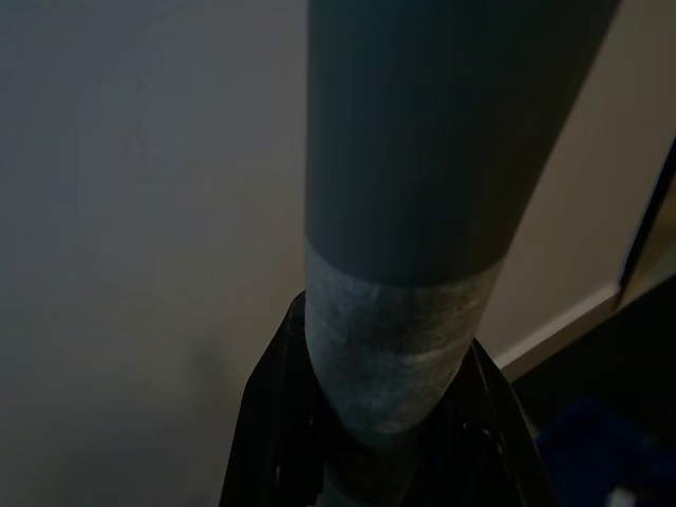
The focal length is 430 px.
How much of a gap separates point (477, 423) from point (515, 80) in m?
0.05

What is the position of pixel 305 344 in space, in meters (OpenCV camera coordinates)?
(-0.005, 0.015, 0.072)

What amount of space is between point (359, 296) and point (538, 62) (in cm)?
3.1

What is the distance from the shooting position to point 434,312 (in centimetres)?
5.3

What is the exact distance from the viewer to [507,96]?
40 millimetres

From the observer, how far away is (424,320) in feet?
0.17

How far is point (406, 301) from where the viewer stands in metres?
0.05

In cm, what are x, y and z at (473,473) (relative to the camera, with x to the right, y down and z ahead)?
(2.0, 3.3, 6.3)

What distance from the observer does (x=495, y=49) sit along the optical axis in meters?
0.04

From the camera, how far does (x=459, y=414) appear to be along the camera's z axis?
6.3 cm

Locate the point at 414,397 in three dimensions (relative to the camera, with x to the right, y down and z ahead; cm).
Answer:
(1.1, 2.1, 6.1)

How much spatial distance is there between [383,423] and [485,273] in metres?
0.03

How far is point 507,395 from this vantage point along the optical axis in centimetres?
6.8

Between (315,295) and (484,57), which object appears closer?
(484,57)

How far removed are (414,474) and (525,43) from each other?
0.226 feet

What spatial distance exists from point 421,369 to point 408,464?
2.6 cm

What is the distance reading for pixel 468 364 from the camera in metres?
0.07

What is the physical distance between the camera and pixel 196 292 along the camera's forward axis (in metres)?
0.30
